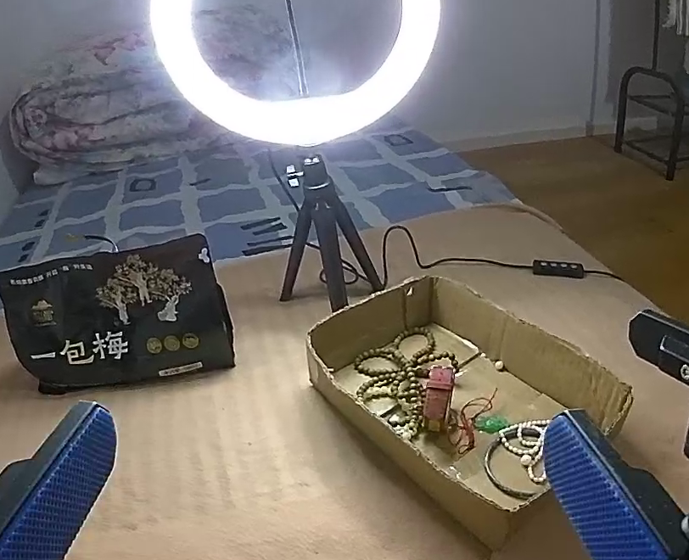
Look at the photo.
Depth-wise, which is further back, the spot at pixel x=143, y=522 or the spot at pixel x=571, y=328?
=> The spot at pixel x=571, y=328.
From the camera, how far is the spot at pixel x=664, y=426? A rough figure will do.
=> 0.41 m.
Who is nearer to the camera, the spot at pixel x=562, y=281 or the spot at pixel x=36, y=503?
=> The spot at pixel x=36, y=503.
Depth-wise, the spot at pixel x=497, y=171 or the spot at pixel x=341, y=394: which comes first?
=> The spot at pixel x=341, y=394.
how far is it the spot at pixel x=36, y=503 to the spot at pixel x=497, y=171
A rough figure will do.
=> 1.93 m.
